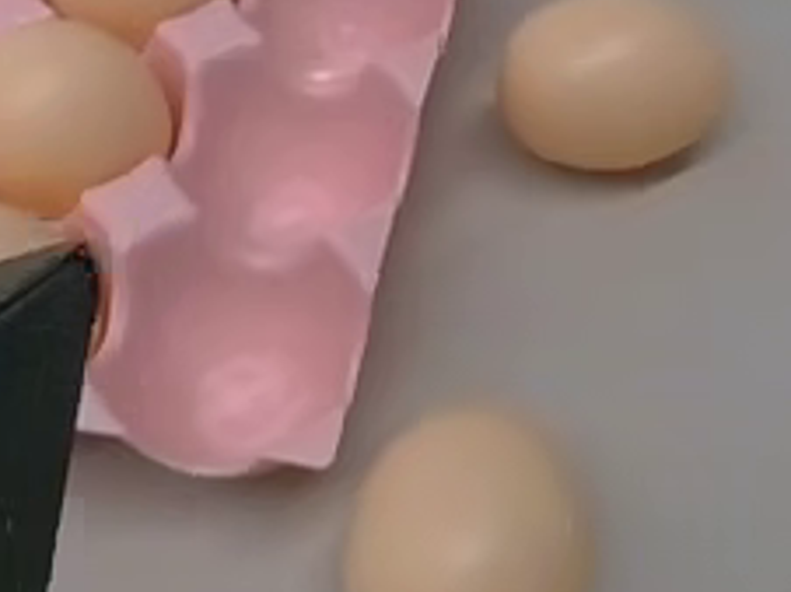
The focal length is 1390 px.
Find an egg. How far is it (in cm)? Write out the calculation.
Location: (470, 523)
Edge pixels: (352, 531), (586, 590)
Apparent size = √((586 - 352)² + (590 - 531)²) = 241 px
Actual size ≈ 3.7 cm
Depth = focal length · actual size / apparent size = 1390 · 3.7 / 241 = 21.3 cm
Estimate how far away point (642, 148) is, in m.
0.286
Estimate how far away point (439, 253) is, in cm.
28.3
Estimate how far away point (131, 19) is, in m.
0.280
